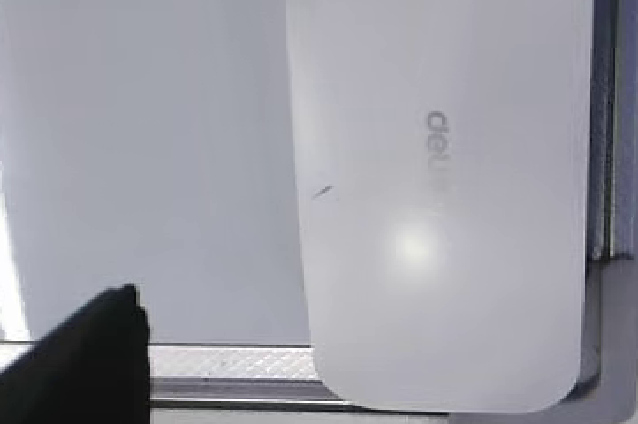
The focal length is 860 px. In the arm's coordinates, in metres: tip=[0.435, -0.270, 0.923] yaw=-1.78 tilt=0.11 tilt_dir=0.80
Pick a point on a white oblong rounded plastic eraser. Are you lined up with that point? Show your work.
White oblong rounded plastic eraser: pixel (444, 110)
Spot straight below the gripper: (417, 165)
Gap right in the image ≈ 0.005 m
Gap up in the image ≈ 0.012 m
Image right, in the arm's axes = (cos(yaw), sin(yaw)) = (cos(-1.78), sin(-1.78)) = (-0.208, -0.978)
Image up, in the arm's axes = (-sin(yaw), cos(yaw)) = (0.978, -0.208)
Move = gap right × image right + gap up × image up = 0.005 × (-0.208, -0.978) + 0.012 × (0.978, -0.208) = (0.011, -0.007) m
New position = tip + move = (0.435, -0.270) + (0.011, -0.007) = (0.446, -0.277) m
Distance to move = √(0.011² + (-0.007)²) = 0.013 m
Lined up (within 0.02 m)? 0.013 < 0.02, so yes
